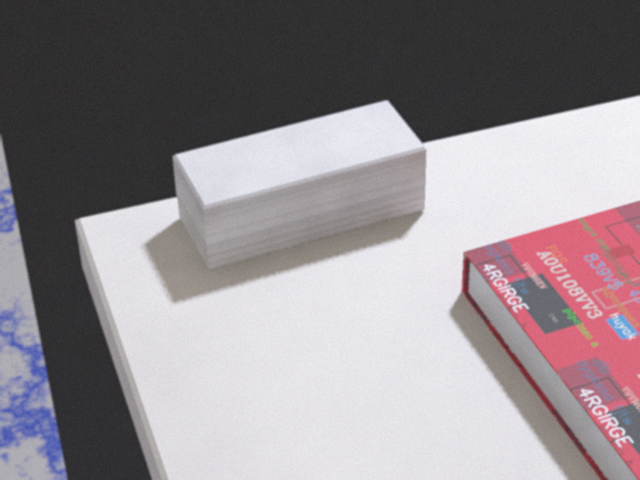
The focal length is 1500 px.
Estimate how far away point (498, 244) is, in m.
0.579
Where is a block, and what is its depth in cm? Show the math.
Location: (299, 183)
Edge pixels: (179, 216), (426, 152)
Size in the image = √((426 − 179)² + (216 − 152)²) = 255 px
Real size ≈ 10.5 cm
Distance = focal length × real size ÷ size in the image = 1500 × 10.5 ÷ 255 = 61.8 cm
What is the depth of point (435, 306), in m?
0.584
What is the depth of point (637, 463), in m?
0.491
